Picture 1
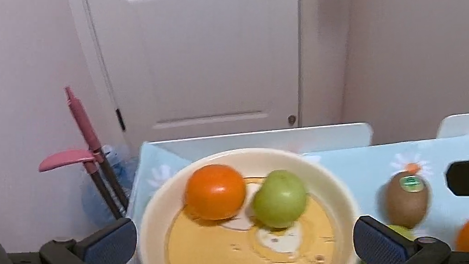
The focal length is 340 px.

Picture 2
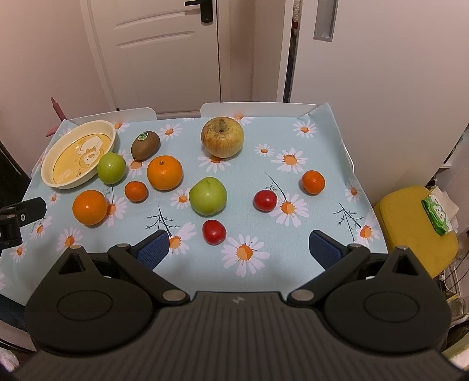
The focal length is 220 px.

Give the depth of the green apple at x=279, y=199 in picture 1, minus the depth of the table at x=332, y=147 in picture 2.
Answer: -8.9 cm.
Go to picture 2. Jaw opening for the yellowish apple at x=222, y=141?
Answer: Approx. 7.2 cm.
